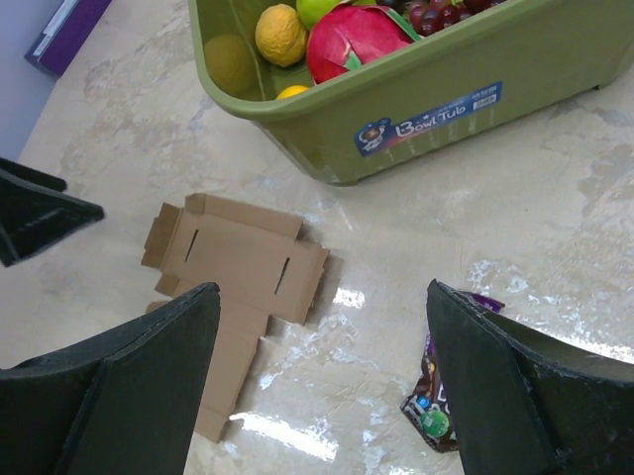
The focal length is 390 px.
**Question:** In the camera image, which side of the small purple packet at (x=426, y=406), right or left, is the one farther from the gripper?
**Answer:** Right.

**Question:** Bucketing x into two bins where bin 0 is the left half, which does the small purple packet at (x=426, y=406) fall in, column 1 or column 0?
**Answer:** Column 1.

